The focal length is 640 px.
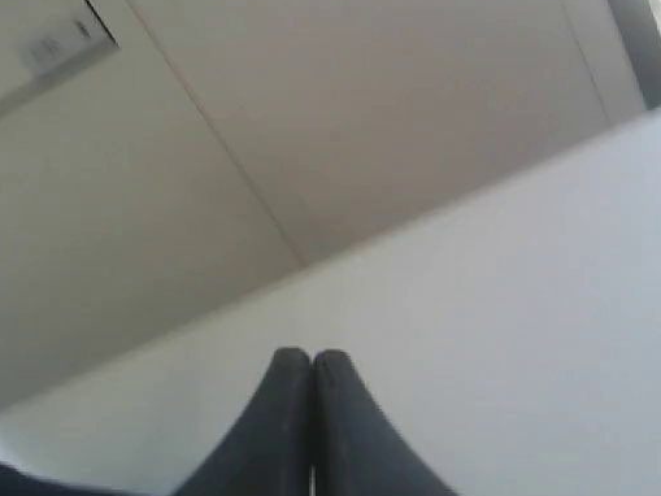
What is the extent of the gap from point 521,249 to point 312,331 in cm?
23.7

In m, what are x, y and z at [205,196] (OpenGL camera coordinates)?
(-0.186, 0.077, -0.948)

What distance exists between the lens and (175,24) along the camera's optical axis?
0.840 metres

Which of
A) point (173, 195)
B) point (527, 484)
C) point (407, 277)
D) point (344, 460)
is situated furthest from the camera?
point (173, 195)

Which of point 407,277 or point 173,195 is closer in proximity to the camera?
point 407,277

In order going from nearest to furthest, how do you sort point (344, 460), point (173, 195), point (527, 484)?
1. point (344, 460)
2. point (527, 484)
3. point (173, 195)

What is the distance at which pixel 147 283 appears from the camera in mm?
1006

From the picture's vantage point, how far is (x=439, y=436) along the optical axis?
46.6 centimetres

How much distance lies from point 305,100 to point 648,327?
56.4 cm

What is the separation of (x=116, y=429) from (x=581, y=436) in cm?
53.5

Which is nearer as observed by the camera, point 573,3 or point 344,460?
point 344,460

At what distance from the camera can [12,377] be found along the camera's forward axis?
107.3 centimetres

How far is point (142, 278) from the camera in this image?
39.39 inches

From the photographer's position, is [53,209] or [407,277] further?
[53,209]

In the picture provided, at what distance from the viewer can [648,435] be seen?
38.6 centimetres

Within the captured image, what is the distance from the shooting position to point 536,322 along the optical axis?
1.727 feet

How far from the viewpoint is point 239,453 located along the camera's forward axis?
0.268ft

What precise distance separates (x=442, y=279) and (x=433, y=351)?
11.9cm

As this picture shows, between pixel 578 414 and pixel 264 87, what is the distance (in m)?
0.615

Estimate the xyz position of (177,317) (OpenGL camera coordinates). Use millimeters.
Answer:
(-249, -113, -1036)

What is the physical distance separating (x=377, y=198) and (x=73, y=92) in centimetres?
45.8

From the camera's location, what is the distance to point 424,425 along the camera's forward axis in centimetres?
48.6

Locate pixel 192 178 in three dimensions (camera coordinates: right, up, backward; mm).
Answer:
(-203, 103, -934)
